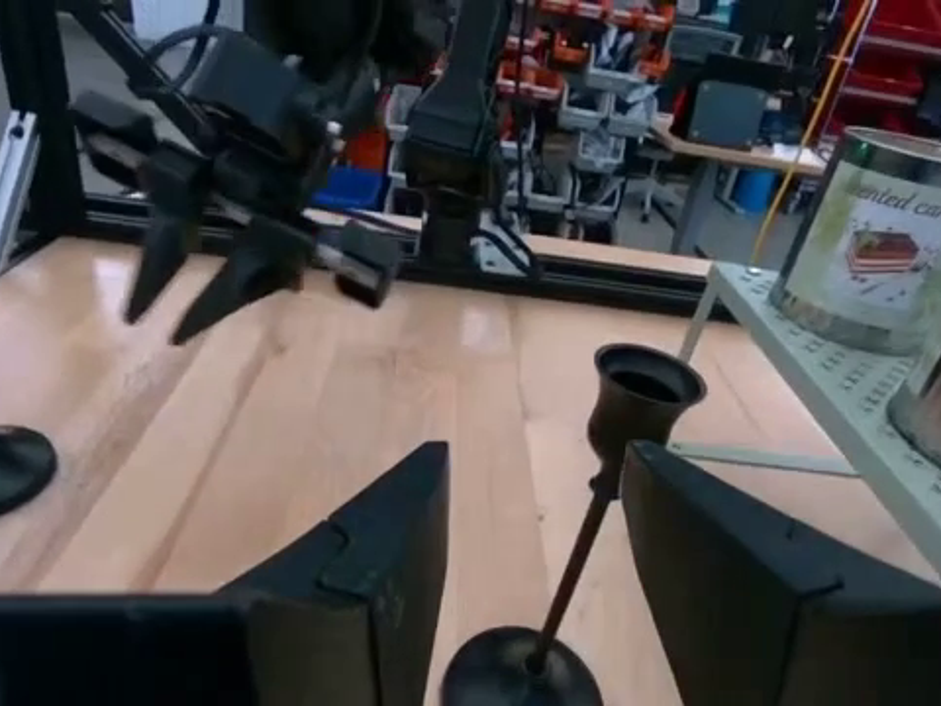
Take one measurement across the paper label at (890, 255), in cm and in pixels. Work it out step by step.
Physical span ≈ 6.3 cm
Endpoints: (862, 322), (921, 185)
Span in pixels = √((921 − 862)² + (322 − 185)²) = 149 px
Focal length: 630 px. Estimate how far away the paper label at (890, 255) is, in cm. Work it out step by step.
Distance from the camera = focal length × physical span / span in pixels = 630 × 6.3 / 149 = 26.6 cm
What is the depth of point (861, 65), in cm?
396.9
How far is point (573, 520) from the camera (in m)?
0.361
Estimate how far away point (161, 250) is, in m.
0.314
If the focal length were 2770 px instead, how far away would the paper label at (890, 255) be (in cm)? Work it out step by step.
Distance from the camera = focal length × physical span / span in pixels = 2770 × 6.3 / 149 = 117.1 cm
